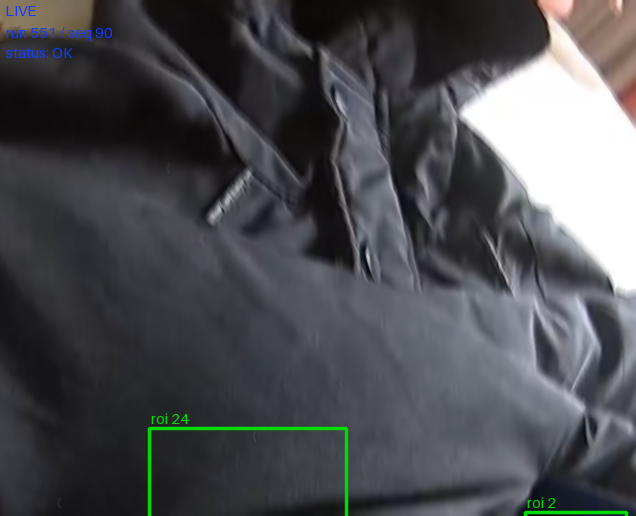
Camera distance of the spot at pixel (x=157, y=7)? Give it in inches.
9.5 inches.
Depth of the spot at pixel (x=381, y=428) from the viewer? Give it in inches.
5.1 inches.
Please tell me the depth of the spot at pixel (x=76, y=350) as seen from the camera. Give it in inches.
4.0 inches.
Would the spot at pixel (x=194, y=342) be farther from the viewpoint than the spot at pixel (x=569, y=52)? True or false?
False.
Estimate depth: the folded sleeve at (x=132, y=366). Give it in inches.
4.2 inches.
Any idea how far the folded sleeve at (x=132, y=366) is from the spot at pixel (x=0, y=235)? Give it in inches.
1.5 inches.
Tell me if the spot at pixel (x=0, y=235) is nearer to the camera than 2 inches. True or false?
False.
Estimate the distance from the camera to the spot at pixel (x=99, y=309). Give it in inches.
4.2 inches.
